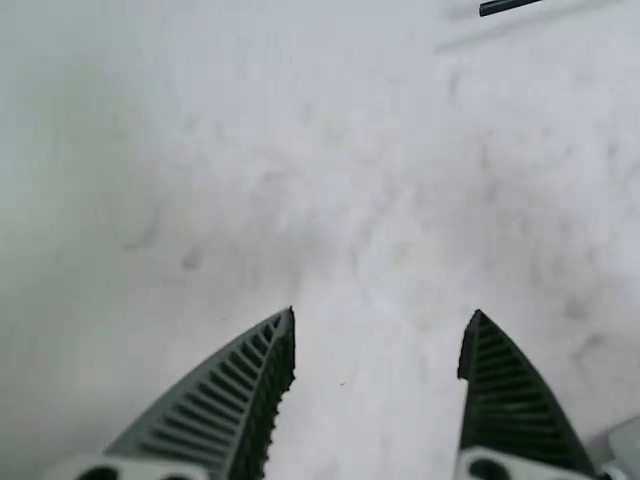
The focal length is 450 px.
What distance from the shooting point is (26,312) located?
0.585 feet

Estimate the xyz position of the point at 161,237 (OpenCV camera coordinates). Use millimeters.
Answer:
(-59, 2, 179)

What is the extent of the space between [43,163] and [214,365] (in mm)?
131

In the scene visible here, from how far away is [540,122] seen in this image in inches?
6.97

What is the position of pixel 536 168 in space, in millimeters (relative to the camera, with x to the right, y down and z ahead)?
(87, -25, 176)

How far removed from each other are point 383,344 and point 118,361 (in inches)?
4.02

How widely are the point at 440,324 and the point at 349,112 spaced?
8.9cm

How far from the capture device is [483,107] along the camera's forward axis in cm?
17.8

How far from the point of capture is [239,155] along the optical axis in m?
0.180

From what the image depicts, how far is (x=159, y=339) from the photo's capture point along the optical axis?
0.176 metres

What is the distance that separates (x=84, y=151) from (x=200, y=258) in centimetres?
6.4

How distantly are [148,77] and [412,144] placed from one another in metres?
0.109

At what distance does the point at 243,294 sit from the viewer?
0.176 meters

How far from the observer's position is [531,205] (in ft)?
0.575

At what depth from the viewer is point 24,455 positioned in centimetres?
17.3

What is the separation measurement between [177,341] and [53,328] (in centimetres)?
4.9

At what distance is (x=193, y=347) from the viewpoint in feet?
0.576

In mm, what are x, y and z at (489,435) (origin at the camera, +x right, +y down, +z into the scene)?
(33, 37, 84)
